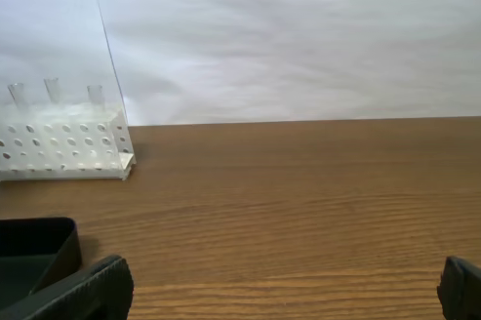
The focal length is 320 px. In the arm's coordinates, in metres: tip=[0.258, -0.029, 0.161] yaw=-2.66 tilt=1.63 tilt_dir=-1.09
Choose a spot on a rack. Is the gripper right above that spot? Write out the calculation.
Rack: at (58, 145)
Spot straight below the gripper: below the picture
Gap right in the picture ≈ -0.318 m
Gap up in the picture ≈ 0.289 m
Picture right, in the arm's axes = (cos(yaw), sin(yaw)) = (cos(-2.66), sin(-2.66)) = (-0.886, -0.463)
Picture up, in the arm's axes = (-sin(yaw), cos(yaw)) = (0.463, -0.886)
Move = gap right × picture right + gap up × picture up = -0.318 × (-0.886, -0.463) + 0.289 × (0.463, -0.886) = (0.416, -0.109) m
Target = tip + move = (0.258, -0.029) + (0.416, -0.109) = (0.674, -0.138) m
Distance to move = √(0.416² + (-0.109)²) = 0.430 m
Lined up (within 0.02 m)? 0.430 ≥ 0.02, so no
